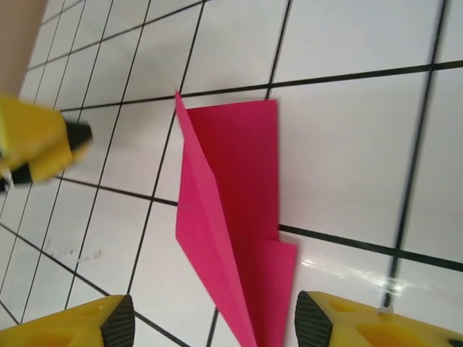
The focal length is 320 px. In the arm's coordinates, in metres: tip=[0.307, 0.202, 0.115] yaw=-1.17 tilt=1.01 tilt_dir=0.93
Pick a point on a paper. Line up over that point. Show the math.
Paper: pixel (228, 200)
Spot straight below the gripper: (336, 308)
Error right in the image: about -0.065 m
Error up in the image: about 0.074 m
Image right, in the arm's axes = (cos(yaw), sin(yaw)) = (cos(-1.17), sin(-1.17)) = (0.390, -0.921)
Image up, in the arm's axes = (-sin(yaw), cos(yaw)) = (0.921, 0.390)
Move = error right * image right + error up * image up = -0.065 * (0.390, -0.921) + 0.074 * (0.921, 0.390) = (0.043, 0.089) m
Goal = tip + move = (0.307, 0.202) + (0.043, 0.089) = (0.350, 0.291) m
Length of the move = sqrt(0.043^2 + 0.089^2) = 0.099 m
Lined up before the move (within 0.02 m)? 0.099 >= 0.02, so no
